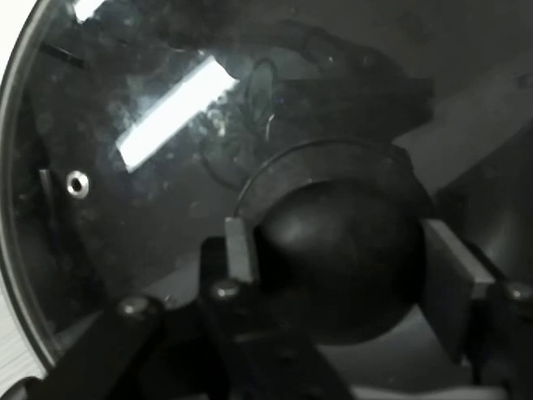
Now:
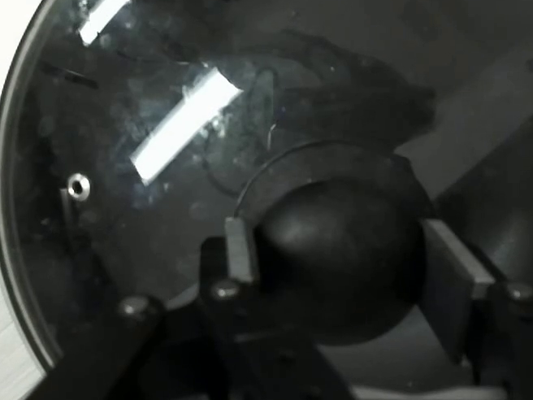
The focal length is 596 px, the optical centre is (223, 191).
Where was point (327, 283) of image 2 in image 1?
moved
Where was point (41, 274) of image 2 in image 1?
[24, 258]
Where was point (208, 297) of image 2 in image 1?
on the gripper
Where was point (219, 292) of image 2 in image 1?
on the gripper
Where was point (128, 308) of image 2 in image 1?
on the gripper
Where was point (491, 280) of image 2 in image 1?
on the gripper
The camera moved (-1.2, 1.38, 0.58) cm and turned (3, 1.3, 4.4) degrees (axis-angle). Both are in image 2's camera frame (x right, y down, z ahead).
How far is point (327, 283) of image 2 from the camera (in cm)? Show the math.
Same point in image 1: it moved, so can't triangulate
Depth by eye ≈ 15.6 cm
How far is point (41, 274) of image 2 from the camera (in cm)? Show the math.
Same point in image 1: (24, 258)
Lens distortion: small
Without the rotation = (24, 258) rotated by (-3, -1.3, -4.4) degrees = (14, 306)
Parallax in y = 306 - 274 = 32 px
Pixels from centre = 306 - 191 = 115 px
Depth = (focal length · move down - pixels from centre · move ahead) / parallax = (596 · 1.38 - 115 · 0.58) / 32 = (822.48 - 66.7) / 32 = 755.78 / 32 = 23.6 cm
